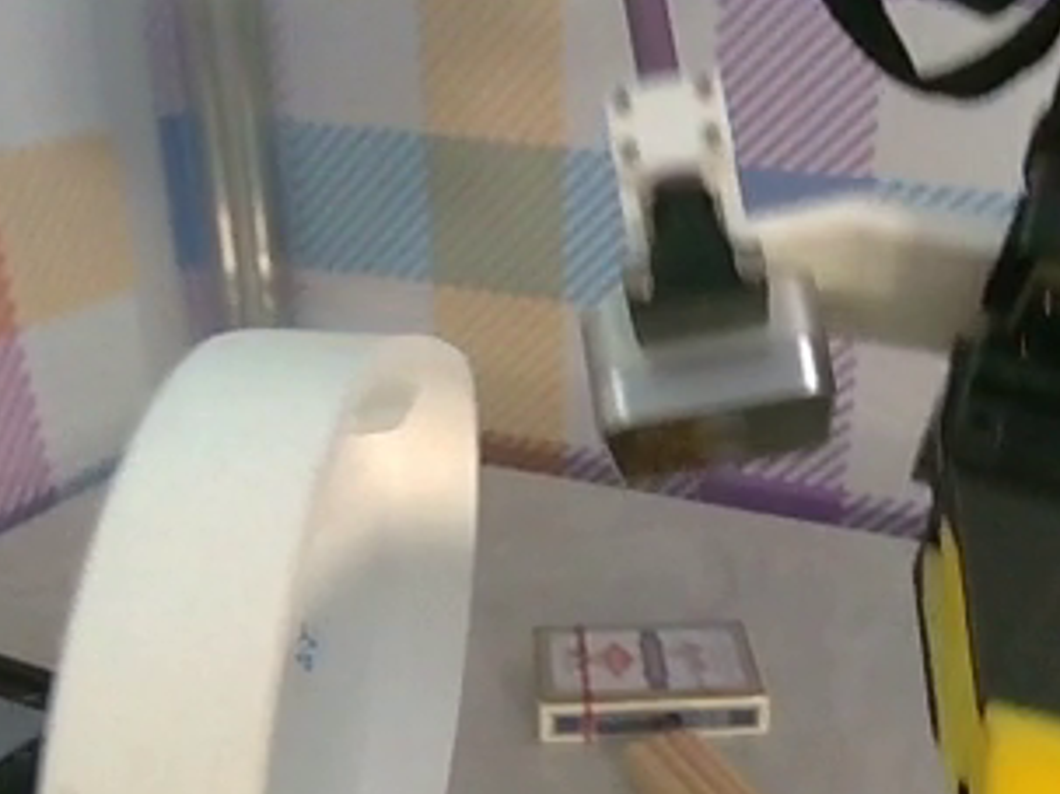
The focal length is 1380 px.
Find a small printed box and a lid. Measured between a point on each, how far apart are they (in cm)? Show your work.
Small printed box: pixel (652, 676), depth ≈ 54.0 cm
Lid: pixel (246, 746), depth ≈ 5.0 cm
Offset in the image plane ≈ 3.5 cm
Depth offset = 54.0 − 5.0 = 49.0 cm
Straight-line distance = √(offset in the image plane² + depth offset²) = √(3.5² + 49.0²) = 49.1 cm
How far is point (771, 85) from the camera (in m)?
0.712
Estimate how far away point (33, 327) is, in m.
0.711
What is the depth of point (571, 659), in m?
0.548
